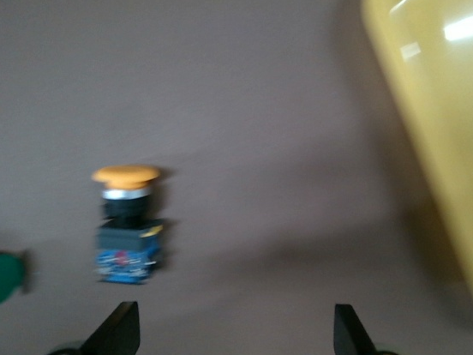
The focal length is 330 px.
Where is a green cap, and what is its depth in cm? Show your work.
Position in the image: (3, 267)
Edges: (4, 254), (4, 299)
Size in pixels = 299 - 254 = 45 px
Physical size ≈ 3.3 cm
Distance = focal length · physical size / size in pixels = 330 · 3.3 / 45 = 24.2 cm
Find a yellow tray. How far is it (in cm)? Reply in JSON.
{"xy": [452, 42], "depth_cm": 21.8}
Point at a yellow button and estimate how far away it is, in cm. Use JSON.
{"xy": [125, 176], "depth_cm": 21.4}
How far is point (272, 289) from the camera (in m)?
0.249
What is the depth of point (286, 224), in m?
0.242
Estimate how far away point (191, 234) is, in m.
0.248
